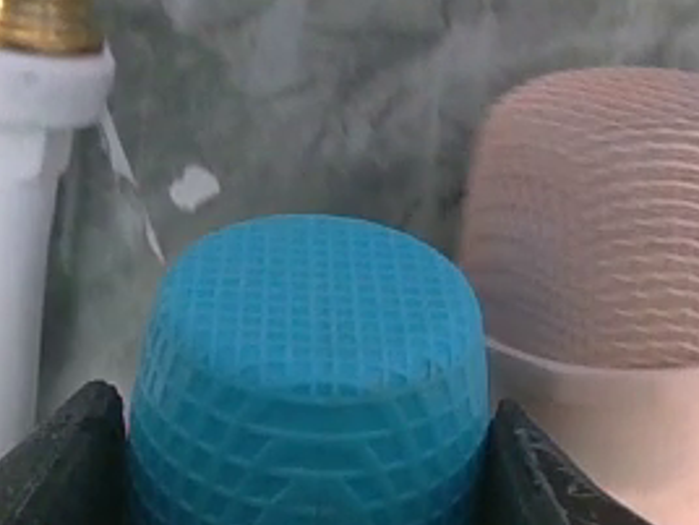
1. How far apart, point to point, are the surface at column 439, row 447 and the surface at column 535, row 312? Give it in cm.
3.1 cm
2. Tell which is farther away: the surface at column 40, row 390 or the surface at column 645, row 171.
The surface at column 40, row 390
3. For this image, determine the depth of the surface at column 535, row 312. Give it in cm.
14.3 cm
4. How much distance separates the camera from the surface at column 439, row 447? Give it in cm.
11.9 cm
